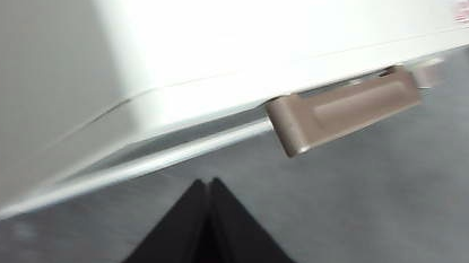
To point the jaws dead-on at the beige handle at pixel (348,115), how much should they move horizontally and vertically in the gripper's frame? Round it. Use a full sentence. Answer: The sideways and vertical offset from the gripper's axis to the beige handle at pixel (348,115) is 7 centimeters to the right and 4 centimeters down.
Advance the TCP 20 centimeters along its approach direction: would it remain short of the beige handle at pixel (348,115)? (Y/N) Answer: N.
